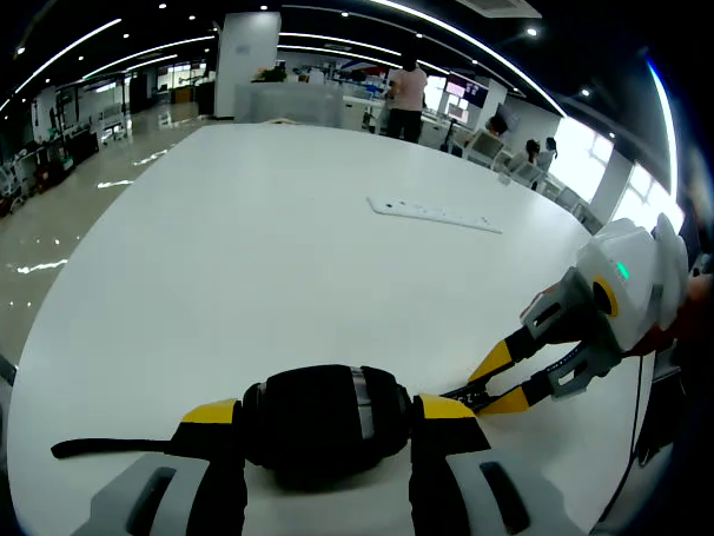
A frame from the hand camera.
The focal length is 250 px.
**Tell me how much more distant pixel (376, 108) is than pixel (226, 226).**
Relative to pixel (226, 226), pixel (376, 108) is further back by 261.1 cm.

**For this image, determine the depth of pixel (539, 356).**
From the viewpoint of this photo, pixel (539, 356) is 23.4 cm away.

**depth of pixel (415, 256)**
As far as I can tell, pixel (415, 256) is 31.0 cm from the camera.

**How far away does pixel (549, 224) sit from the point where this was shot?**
The estimated depth of pixel (549, 224) from the camera is 70.4 cm.

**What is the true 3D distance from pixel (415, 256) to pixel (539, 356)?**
The segment joining pixel (415, 256) and pixel (539, 356) has a length of 20.9 cm.

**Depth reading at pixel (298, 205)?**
Looking through the camera, pixel (298, 205) is about 33.6 cm away.

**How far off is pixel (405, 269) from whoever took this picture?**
Relative to the camera, pixel (405, 269) sits at a depth of 28.7 cm.

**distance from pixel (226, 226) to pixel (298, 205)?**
Measured point to point, pixel (226, 226) and pixel (298, 205) are 10.7 cm apart.

